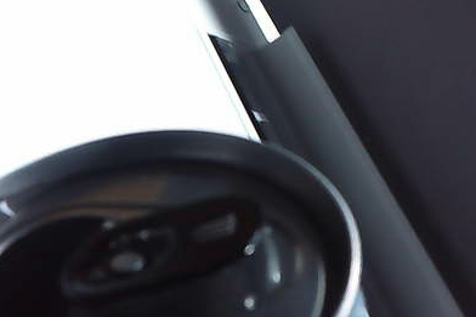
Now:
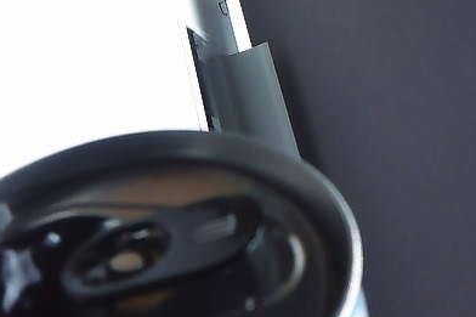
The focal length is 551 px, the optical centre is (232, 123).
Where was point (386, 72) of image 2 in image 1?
[419, 21]
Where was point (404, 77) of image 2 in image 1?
[439, 20]
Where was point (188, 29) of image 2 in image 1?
[210, 35]
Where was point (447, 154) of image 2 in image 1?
out of view
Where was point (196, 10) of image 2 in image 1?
[214, 16]
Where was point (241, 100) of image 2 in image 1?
[281, 90]
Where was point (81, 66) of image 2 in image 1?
[109, 99]
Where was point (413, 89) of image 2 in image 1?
[451, 30]
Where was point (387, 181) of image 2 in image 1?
[450, 130]
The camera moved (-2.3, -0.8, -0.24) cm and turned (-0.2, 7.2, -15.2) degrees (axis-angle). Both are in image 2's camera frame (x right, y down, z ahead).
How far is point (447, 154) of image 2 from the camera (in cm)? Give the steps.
Match in image 1: out of view, so can't triangulate
Depth ≈ 52.6 cm
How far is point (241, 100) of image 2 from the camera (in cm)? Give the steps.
Match in image 1: (281, 90)
Lens distortion: small
With the camera's turn undone = (281, 90) rotated by (0.2, -7.2, 15.2) degrees = (220, 93)
Parallax in x = 220 - 241 = -21 px
Pixels from centre = 220 - 232 = -12 px
Depth = (focal length * move right - pixels from centre * move ahead) / parallax = (551 * (-2.3) - (-12) * (-0.24)) / (-21) = (-1267.3 - 2.88) / (-21) = -1270.18 / (-21) = 60.5 cm
